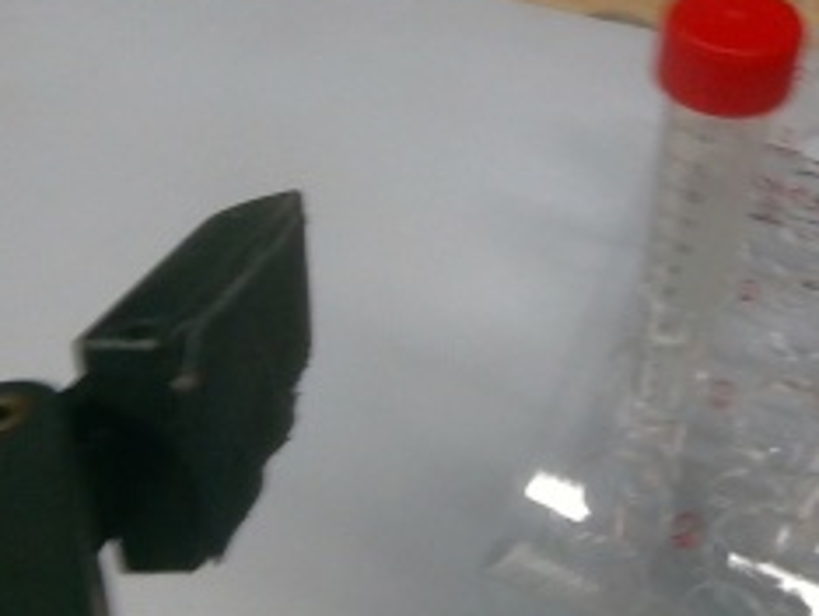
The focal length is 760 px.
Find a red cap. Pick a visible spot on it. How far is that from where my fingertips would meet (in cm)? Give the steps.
Where the fingertips would meet: at (562, 243), depth ≈ 11.2 cm
Red cap: at (733, 29), depth ≈ 10.8 cm
Ahead = object depth - fingertip depth = 10.8 - 11.2 = -0.4 cm
Right of the fingertips ≈ 2.4 cm
Down from the fingertips ≈ -3.0 cm
Distance = √(ahead² + right² + down²) = √((-0.4)² + 2.4² + (-3.0)²) = 3.9 cm
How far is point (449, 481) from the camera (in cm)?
19.4
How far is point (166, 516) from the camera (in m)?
0.066
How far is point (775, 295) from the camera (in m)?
0.180
